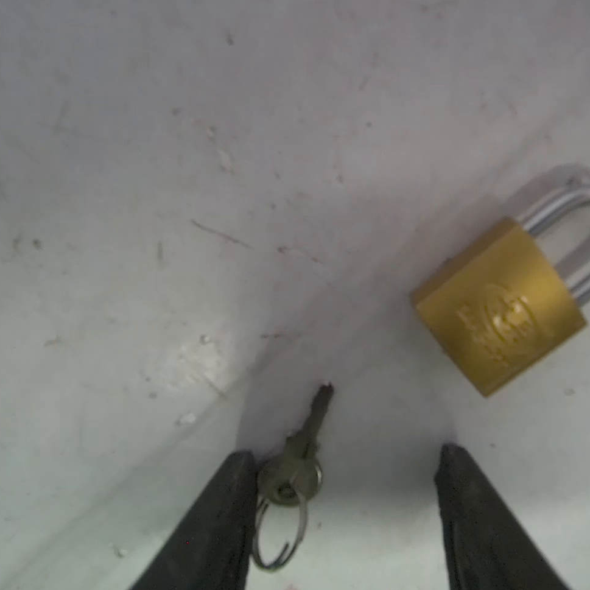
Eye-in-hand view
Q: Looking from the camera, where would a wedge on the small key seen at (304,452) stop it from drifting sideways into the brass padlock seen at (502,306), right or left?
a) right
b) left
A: a
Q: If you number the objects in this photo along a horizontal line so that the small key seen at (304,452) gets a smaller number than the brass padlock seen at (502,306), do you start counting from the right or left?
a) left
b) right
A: a
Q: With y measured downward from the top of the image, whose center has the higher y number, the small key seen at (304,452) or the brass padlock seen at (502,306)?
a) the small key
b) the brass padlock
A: a
